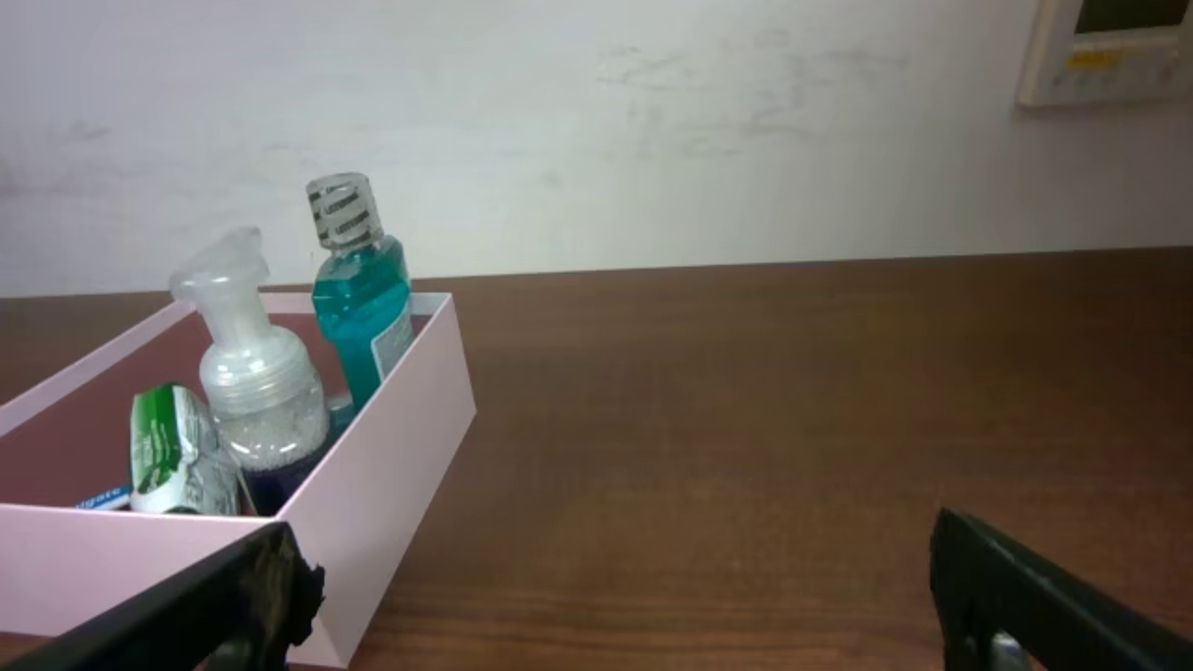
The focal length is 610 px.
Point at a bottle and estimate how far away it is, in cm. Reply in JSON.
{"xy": [362, 282], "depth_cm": 31.2}
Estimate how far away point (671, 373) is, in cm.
45.0
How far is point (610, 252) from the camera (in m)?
0.625
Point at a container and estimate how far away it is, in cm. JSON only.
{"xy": [84, 558], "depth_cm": 23.9}
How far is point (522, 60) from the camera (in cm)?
54.0
